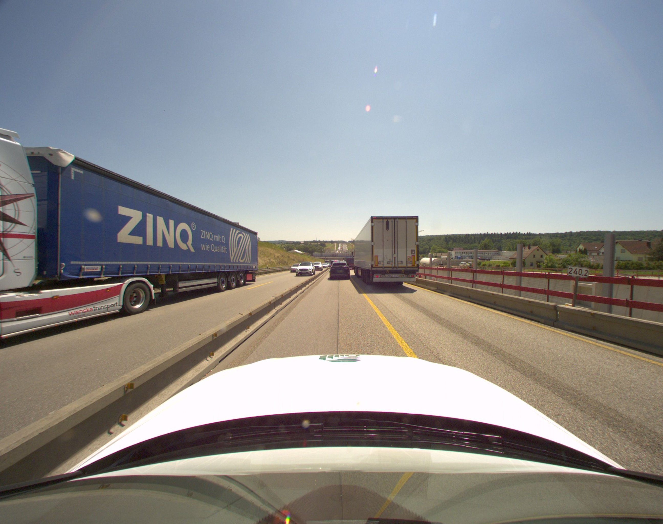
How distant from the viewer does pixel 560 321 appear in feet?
18.5

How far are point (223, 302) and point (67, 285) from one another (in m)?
4.28

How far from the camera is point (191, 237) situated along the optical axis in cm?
1044

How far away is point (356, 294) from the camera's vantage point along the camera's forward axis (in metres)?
11.7

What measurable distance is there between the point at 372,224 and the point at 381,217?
22.7 inches

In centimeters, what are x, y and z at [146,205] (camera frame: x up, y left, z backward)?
(176, 611, -797)

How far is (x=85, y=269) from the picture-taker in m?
6.05

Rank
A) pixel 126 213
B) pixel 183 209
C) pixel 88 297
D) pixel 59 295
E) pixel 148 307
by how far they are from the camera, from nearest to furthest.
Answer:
pixel 59 295 < pixel 88 297 < pixel 126 213 < pixel 148 307 < pixel 183 209

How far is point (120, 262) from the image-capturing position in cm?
702

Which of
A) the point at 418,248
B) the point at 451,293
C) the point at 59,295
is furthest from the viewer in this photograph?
the point at 418,248

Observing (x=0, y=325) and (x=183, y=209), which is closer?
(x=0, y=325)

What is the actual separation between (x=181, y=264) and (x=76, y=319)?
13.3ft

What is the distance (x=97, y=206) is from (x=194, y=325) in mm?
3914

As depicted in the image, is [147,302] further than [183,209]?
No

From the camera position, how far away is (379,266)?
43.3 feet

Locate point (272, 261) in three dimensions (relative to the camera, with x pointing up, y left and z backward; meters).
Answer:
(-0.11, 15.16, -58.87)

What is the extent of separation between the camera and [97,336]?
5258mm

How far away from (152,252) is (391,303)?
8310mm

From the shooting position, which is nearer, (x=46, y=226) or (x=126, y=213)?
(x=46, y=226)

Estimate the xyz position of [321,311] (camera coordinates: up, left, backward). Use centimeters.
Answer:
(-155, 44, -763)

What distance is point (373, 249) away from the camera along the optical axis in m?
13.0

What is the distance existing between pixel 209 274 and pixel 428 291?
11.4 m

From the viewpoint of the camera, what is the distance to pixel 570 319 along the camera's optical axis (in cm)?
543
